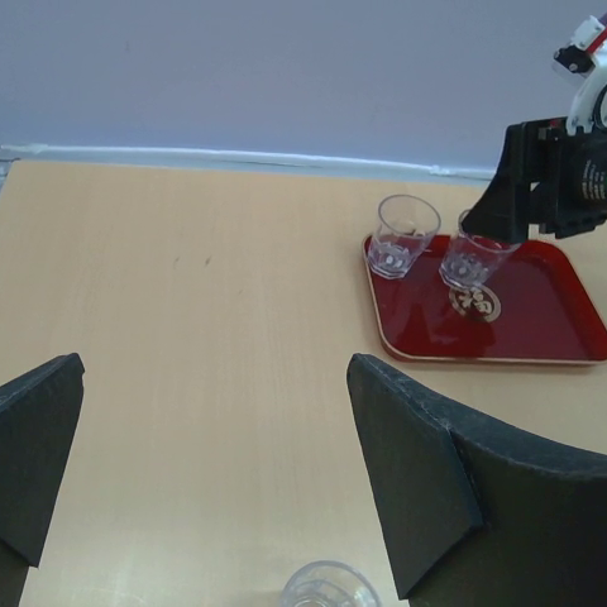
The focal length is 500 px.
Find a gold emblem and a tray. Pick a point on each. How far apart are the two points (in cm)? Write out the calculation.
Gold emblem: pixel (477, 304), depth ≈ 52.4 cm
Tray: pixel (533, 315), depth ≈ 51.9 cm
Difference in the image plane ≈ 5.8 cm
Depth difference = 52.4 - 51.9 = 0.5 cm
Distance = √(difference in the image plane² + depth difference²) = √(5.8² + 0.5²) = 5.8 cm
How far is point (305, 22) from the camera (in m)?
0.53
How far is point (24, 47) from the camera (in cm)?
55.4
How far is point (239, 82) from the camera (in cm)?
58.7
